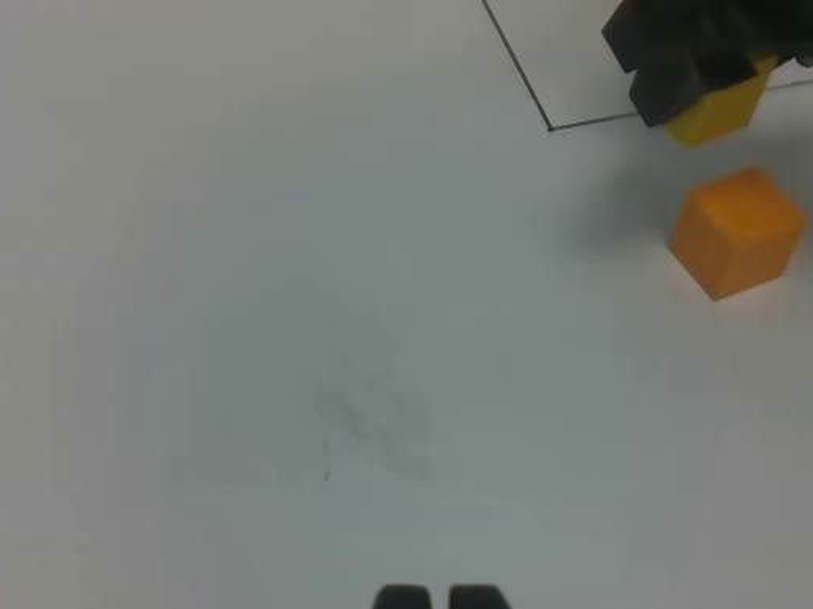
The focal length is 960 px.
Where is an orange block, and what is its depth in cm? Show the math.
Pixel: (739, 230)
Edges: (694, 188), (777, 277)
Size in pixels = sqrt((777 - 694)**2 + (277 - 188)**2) = 122 px
True size ~ 5.5 cm
Depth = focal length * true size / size in pixels = 960 * 5.5 / 122 = 43.3 cm
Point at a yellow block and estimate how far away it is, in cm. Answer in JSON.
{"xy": [722, 111], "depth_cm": 37.0}
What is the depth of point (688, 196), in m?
0.407
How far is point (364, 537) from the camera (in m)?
0.355
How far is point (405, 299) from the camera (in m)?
0.420
